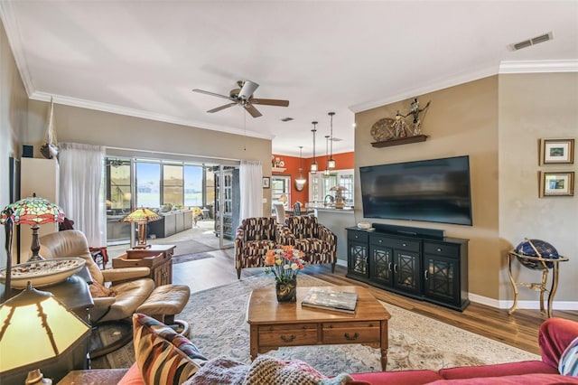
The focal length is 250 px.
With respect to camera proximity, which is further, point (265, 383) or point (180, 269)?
point (180, 269)

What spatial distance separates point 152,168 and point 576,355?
10061 mm

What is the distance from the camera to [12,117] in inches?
105

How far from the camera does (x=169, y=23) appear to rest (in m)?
2.27

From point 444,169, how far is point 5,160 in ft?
15.7

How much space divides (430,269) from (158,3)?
157 inches

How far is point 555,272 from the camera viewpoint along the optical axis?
8.95 ft

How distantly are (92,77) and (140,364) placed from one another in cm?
388

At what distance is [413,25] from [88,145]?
16.1ft

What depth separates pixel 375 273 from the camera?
150 inches

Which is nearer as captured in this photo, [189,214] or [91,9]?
[91,9]

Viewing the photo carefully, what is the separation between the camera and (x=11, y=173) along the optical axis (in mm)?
2516

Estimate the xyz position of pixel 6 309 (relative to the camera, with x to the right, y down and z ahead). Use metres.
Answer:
(-0.81, 0.33, 0.72)

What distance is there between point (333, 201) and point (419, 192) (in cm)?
356

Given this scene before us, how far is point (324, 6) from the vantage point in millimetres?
2070

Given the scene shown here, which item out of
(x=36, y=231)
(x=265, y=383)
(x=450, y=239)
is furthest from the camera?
(x=450, y=239)

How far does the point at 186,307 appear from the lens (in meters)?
3.12

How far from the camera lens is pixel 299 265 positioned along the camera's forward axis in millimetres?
2195

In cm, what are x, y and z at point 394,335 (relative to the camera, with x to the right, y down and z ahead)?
(103, 140, 247)

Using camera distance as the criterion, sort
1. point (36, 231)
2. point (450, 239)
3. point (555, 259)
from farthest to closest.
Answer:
point (450, 239)
point (555, 259)
point (36, 231)

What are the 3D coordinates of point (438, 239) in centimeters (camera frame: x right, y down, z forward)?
(191, 61, 324)

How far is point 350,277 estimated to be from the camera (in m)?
4.10

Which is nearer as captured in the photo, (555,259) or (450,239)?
(555,259)
